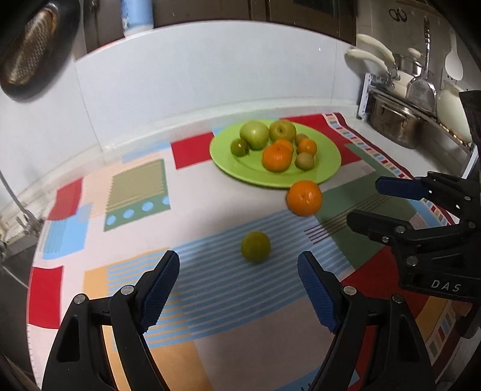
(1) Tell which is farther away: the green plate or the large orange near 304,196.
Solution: green plate
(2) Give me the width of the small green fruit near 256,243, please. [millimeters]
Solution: 27
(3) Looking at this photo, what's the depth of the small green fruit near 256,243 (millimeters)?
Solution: 161
